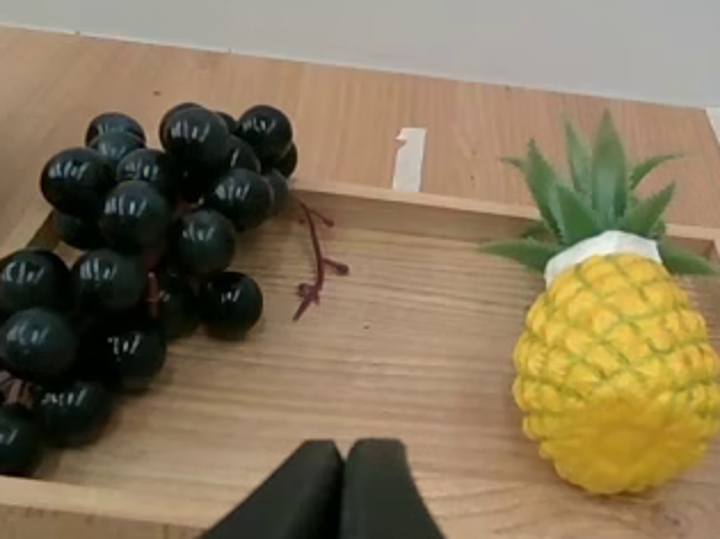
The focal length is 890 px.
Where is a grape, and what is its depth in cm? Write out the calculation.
Position in the image: (117, 286)
Opposite edges: (74, 283), (147, 283)
Apparent size = 147 − 74 = 73 px
Physical size ≈ 2.0 cm
Depth = focal length × physical size ÷ apparent size = 890 × 2.0 ÷ 73 = 24.4 cm
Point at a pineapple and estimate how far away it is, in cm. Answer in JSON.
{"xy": [616, 366], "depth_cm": 22.8}
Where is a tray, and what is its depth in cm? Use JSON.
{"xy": [428, 389], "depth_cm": 28.8}
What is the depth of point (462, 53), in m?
0.48
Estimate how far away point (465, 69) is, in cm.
48.7
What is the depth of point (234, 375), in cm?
28.3
